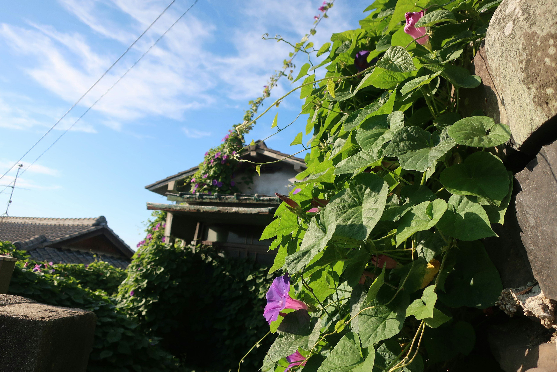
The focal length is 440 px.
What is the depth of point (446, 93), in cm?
63.1
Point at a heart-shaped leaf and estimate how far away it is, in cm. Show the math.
Pixel: (418, 147)
Edges: (384, 151), (454, 144)
Size in the image = √((454 − 384)² + (151 − 144)²) = 70 px
Actual size ≈ 8.5 cm
Depth = focal length × actual size / size in the image = 440 × 8.5 / 70 = 53.4 cm
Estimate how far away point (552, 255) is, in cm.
47.1
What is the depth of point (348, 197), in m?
0.57
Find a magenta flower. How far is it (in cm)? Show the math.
Pixel: (280, 299)
Edges: (270, 323), (287, 274)
Size in the image = √((287 − 270)² + (323 − 274)²) = 52 px
Actual size ≈ 8.3 cm
Depth = focal length × actual size / size in the image = 440 × 8.3 / 52 = 70.2 cm
